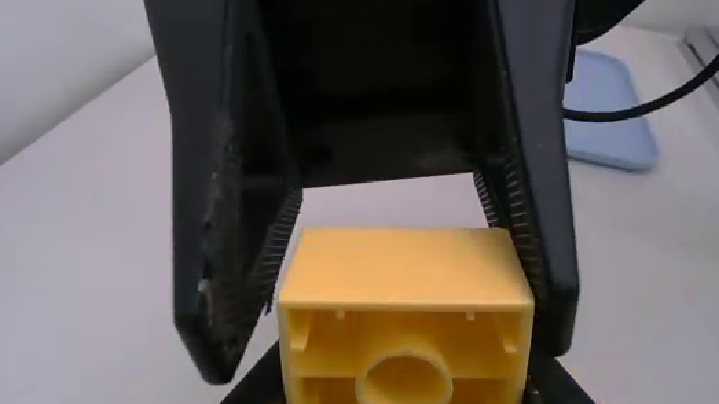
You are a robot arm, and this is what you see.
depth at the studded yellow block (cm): 7.0
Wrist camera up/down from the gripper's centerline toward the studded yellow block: up
